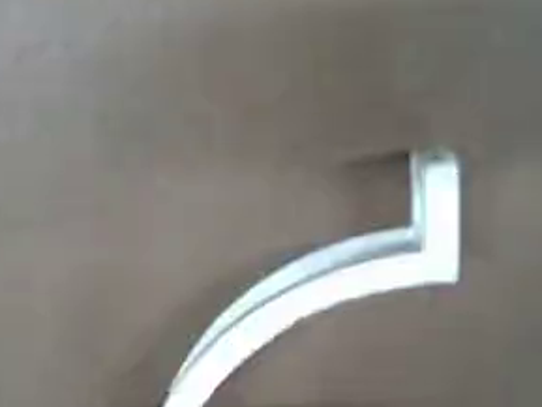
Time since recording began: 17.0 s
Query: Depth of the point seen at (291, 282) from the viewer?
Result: About 14 cm.
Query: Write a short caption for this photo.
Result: A curved white piece against a plain brown background.
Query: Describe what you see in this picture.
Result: A white curved piece with a short upright end reaches up from the bottom edge, against a plain, blurry greyish-brown surface.
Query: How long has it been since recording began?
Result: 17.0 s
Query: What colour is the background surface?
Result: Greyish brown
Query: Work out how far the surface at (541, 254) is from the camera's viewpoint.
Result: About 14 cm.
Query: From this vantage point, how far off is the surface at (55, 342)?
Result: About 15 cm.
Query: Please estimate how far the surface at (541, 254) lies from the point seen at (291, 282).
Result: About 5 cm.
